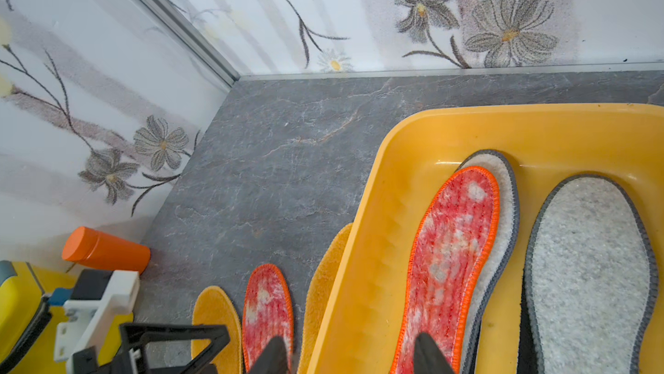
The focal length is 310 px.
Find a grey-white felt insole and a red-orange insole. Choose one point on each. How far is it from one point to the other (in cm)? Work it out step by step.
Grey-white felt insole: at (590, 274), depth ≈ 23.8 cm
Red-orange insole: at (455, 236), depth ≈ 29.0 cm
Gap in the image plane ≈ 8.7 cm
Depth gap = 29.0 − 23.8 = 5.2 cm
Distance = √(gap in the image plane² + depth gap²) = √(8.7² + 5.2²) = 10.1 cm
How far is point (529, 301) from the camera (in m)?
0.248
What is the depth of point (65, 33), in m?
0.518
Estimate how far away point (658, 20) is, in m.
0.292
